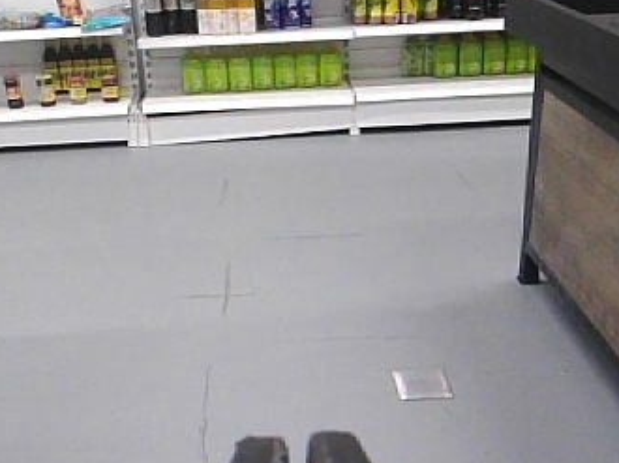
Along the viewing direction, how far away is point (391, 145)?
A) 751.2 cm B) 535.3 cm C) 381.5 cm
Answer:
C) 381.5 cm
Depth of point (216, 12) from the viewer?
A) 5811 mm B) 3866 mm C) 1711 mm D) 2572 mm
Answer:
B) 3866 mm
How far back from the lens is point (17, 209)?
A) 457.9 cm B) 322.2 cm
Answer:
B) 322.2 cm
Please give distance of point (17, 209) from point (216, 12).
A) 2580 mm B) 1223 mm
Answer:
B) 1223 mm
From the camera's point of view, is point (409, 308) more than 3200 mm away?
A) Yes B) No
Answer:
B) No
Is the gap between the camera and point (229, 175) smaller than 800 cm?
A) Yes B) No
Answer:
A) Yes
